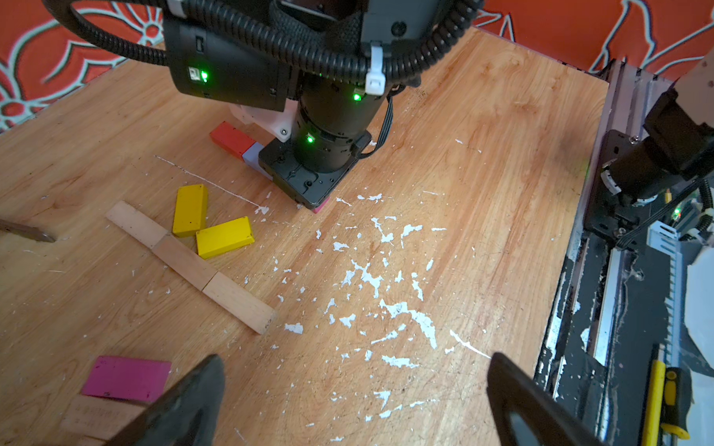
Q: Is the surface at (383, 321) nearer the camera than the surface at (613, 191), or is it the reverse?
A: the surface at (383, 321)
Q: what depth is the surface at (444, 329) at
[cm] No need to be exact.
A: 28 centimeters
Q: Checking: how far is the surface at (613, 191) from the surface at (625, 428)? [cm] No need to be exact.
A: 27 centimeters
